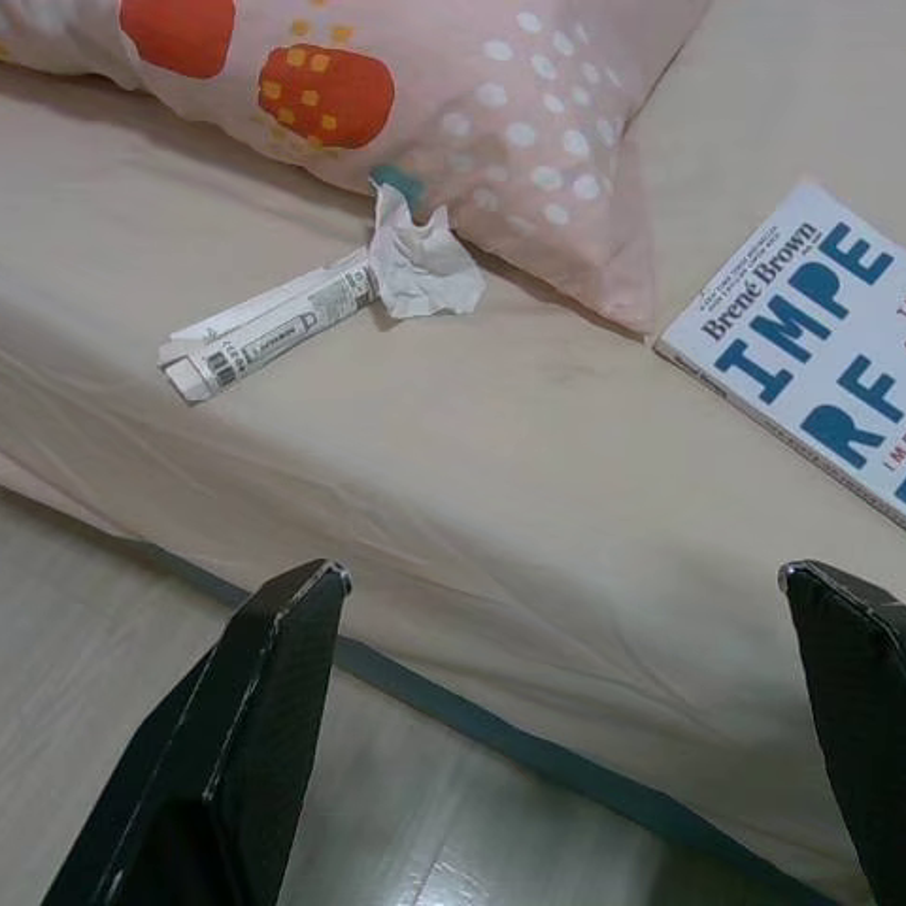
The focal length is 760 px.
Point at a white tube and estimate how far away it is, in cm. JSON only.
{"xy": [304, 306], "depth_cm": 42.8}
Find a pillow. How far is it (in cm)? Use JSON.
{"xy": [493, 108], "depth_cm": 41.0}
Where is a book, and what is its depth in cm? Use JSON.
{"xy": [905, 376], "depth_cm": 44.8}
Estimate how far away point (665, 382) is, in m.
0.454
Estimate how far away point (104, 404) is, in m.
0.438
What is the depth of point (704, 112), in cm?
58.4
